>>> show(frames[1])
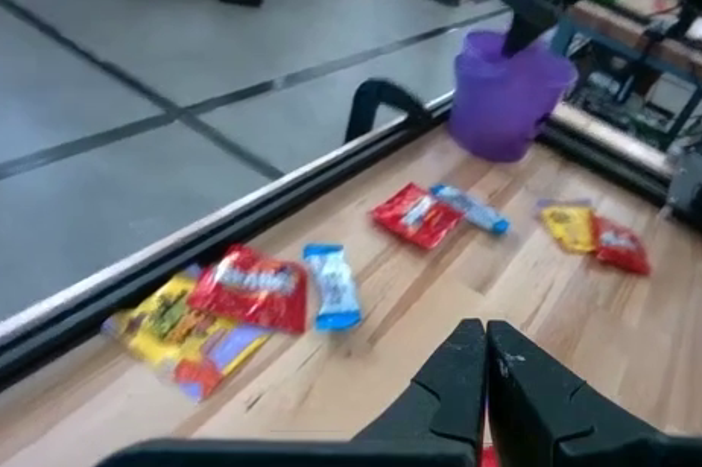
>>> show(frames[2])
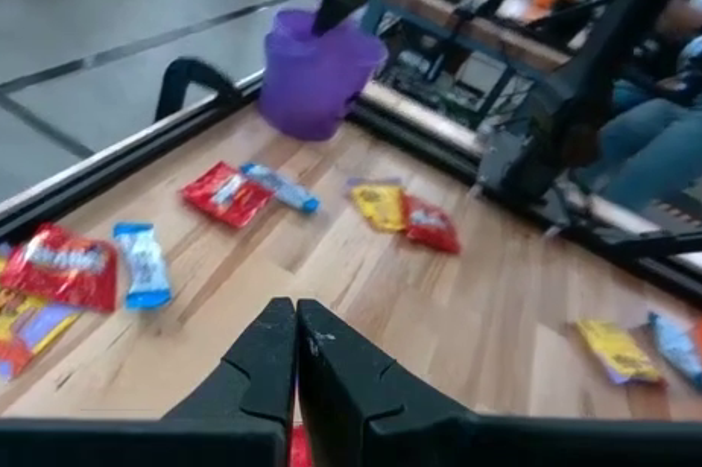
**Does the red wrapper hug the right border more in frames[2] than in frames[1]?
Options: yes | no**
no

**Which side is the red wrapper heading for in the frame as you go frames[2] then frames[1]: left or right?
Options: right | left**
right

